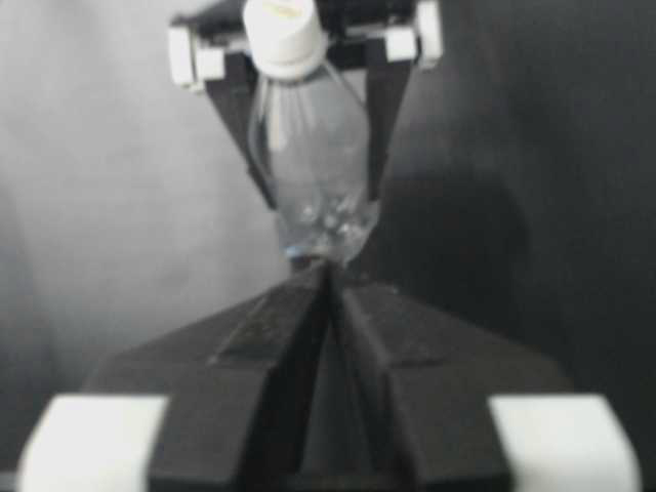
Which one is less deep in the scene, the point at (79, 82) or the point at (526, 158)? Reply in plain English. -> Measured from the camera, the closer of the point at (79, 82) and the point at (526, 158) is the point at (526, 158).
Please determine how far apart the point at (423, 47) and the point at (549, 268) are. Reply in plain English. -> The distance of the point at (423, 47) from the point at (549, 268) is about 16.5 centimetres.
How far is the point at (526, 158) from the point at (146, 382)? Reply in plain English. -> From the point at (526, 158) to the point at (146, 382) it is 42.9 centimetres.
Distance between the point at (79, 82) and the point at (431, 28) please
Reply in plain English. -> Taking depth into account, the point at (79, 82) and the point at (431, 28) are 31.8 centimetres apart.
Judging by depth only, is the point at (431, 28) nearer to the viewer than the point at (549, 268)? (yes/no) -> Yes
